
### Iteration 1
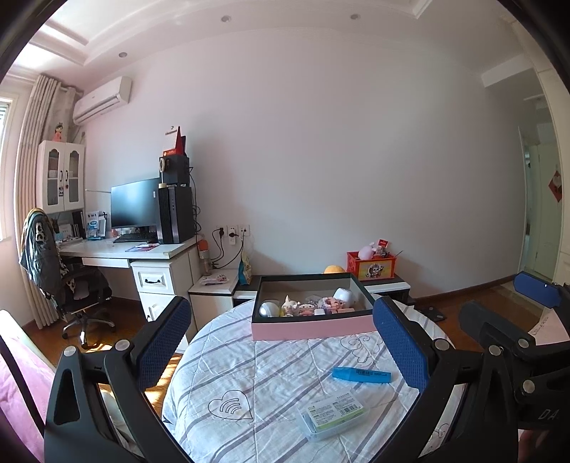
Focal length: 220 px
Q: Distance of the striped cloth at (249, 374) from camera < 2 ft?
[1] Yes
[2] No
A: 1
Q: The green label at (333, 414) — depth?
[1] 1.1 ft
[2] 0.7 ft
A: 2
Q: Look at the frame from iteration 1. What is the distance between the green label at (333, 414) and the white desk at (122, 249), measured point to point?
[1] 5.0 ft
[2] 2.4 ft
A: 1
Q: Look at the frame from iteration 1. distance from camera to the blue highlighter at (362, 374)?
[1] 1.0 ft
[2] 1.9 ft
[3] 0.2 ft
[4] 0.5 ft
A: 1

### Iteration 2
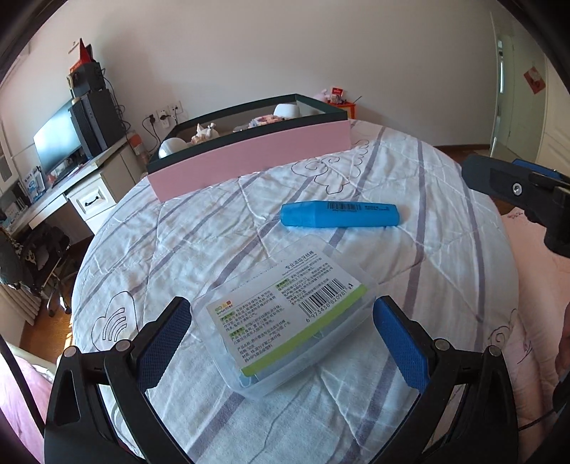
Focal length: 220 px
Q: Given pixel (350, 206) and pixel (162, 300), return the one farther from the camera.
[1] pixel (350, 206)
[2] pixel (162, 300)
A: 1

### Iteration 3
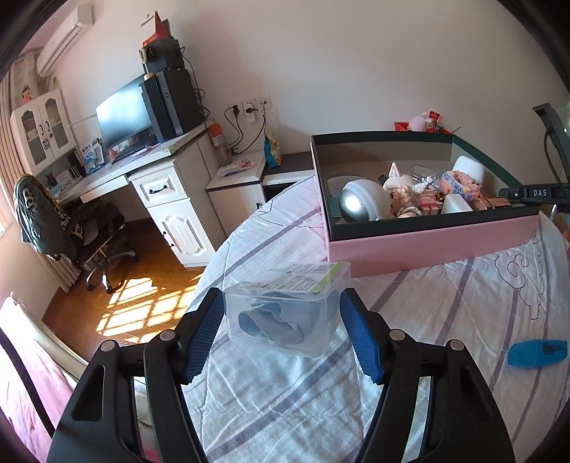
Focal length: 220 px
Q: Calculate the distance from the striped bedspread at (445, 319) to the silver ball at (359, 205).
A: 0.4 ft
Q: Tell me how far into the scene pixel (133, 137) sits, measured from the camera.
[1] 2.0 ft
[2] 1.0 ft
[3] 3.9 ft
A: 3
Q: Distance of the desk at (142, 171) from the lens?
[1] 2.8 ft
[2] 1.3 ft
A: 1
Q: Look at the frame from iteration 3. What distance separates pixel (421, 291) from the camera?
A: 0.5 ft
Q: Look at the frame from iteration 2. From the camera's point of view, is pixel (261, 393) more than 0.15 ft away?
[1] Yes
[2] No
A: 1
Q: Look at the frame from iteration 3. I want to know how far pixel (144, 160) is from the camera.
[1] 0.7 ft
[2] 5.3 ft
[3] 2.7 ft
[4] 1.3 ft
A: 3
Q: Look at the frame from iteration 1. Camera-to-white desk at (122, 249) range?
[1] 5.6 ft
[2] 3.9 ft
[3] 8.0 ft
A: 2
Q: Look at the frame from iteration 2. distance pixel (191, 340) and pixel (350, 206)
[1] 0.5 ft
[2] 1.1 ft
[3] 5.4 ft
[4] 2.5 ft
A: 1
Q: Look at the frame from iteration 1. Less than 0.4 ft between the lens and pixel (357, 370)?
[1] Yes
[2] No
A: 2
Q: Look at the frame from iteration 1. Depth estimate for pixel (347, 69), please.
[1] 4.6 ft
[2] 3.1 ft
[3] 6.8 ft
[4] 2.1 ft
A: 1
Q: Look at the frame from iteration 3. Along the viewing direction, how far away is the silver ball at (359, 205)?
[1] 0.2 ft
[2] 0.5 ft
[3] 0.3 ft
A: 2
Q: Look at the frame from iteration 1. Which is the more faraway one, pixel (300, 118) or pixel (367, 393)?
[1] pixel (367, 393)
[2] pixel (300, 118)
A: 2
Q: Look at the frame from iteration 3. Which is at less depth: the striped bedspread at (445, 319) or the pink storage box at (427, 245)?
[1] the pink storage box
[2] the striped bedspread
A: 2
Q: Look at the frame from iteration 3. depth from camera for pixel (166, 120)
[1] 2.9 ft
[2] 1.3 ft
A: 1
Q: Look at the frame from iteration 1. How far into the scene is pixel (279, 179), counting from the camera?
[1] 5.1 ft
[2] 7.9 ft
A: 1
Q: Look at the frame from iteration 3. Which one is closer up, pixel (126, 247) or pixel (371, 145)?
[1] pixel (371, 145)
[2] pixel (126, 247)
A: 1
